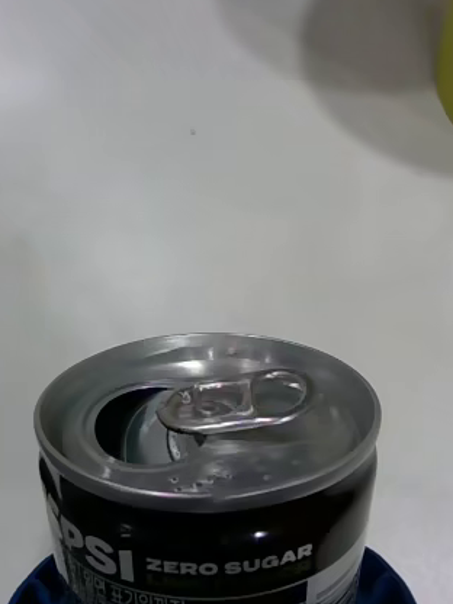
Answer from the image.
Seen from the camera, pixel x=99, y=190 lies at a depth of 0.350 metres.
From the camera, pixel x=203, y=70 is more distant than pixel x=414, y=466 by 0.131 metres.
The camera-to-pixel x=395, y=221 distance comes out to 0.321 metres.
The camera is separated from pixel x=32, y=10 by 0.435 metres.
